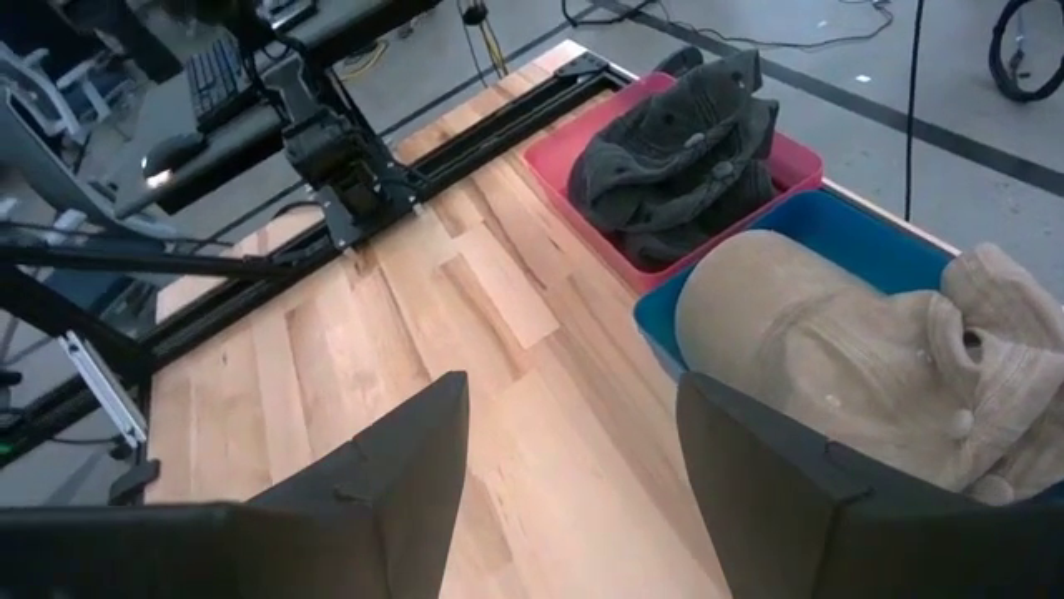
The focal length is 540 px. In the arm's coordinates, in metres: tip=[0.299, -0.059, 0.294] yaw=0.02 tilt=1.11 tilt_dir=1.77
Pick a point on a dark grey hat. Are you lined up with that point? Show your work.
Dark grey hat: pixel (680, 140)
Spot straight below the gripper: below the image
Error right in the image ≈ 0.060 m
Error up in the image ≈ 0.368 m
Image right, in the arm's axes = (cos(yaw), sin(yaw)) = (cos(0.02), sin(0.02)) = (1.000, 0.020)
Image up, in the arm's axes = (-sin(yaw), cos(yaw)) = (-0.020, 1.000)
Move = error right × image right + error up × image up = 0.060 × (1.000, 0.020) + 0.368 × (-0.020, 1.000) = (0.053, 0.369) m
Target = tip + move = (0.299, -0.059) + (0.053, 0.369) = (0.352, 0.310) m
Distance to move = √(0.053² + 0.369²) = 0.373 m
Lined up (within 0.02 m)? 0.373 ≥ 0.02, so no
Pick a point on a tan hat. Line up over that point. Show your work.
Tan hat: pixel (848, 365)
Spot straight below the gripper: below the image
Error right in the image ≈ 0.112 m
Error up in the image ≈ 0.125 m
Image right, in the arm's axes = (cos(yaw), sin(yaw)) = (cos(0.02), sin(0.02)) = (1.000, 0.020)
Image up, in the arm's axes = (-sin(yaw), cos(yaw)) = (-0.020, 1.000)
Move = error right × image right + error up × image up = 0.112 × (1.000, 0.020) + 0.125 × (-0.020, 1.000) = (0.110, 0.127) m
Target = tip + move = (0.299, -0.059) + (0.110, 0.127) = (0.409, 0.068) m
Distance to move = √(0.110² + 0.127²) = 0.168 m
Lined up to begin with (within 0.02 m)? 0.168 ≥ 0.02, so no
